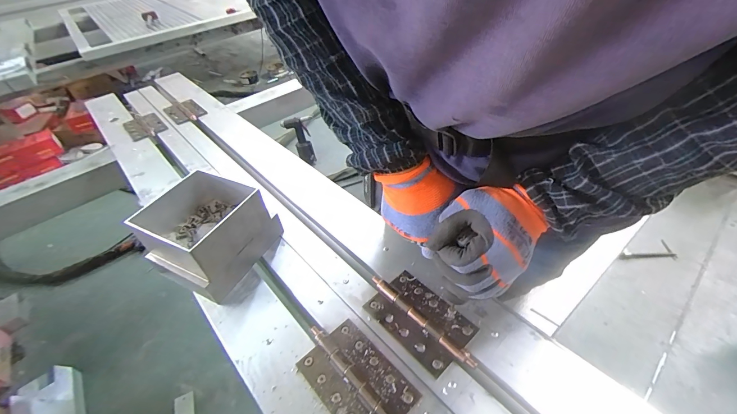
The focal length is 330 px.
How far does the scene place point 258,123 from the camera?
1286mm

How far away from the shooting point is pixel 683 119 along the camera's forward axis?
0.239m

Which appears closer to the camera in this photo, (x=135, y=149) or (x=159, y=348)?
(x=135, y=149)

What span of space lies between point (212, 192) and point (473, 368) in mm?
542

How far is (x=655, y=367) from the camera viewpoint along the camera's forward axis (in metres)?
0.957

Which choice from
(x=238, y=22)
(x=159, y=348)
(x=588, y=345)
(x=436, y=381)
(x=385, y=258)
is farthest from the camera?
(x=238, y=22)

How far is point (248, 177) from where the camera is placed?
3.538ft

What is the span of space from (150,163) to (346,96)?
81.8 centimetres

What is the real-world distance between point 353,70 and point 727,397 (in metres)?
1.290

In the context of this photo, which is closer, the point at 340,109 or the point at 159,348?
the point at 340,109

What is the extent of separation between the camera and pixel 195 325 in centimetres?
123.7

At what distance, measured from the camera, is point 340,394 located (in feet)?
1.402

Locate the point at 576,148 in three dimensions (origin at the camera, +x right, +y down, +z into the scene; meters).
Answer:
(0.188, -0.053, 0.299)

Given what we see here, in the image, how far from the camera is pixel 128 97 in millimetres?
1164

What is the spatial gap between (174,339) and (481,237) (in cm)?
125.6

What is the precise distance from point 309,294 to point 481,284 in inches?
11.63

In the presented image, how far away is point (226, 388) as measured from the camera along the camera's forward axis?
104.2cm

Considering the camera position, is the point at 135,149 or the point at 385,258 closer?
the point at 385,258

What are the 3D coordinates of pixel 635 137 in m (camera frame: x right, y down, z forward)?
(0.218, -0.057, 0.269)

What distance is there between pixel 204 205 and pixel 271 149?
591mm

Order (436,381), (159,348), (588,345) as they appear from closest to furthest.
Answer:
(436,381), (588,345), (159,348)

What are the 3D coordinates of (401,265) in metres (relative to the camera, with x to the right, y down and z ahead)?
(0.057, 0.100, 0.565)

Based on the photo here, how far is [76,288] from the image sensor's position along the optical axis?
4.434 ft
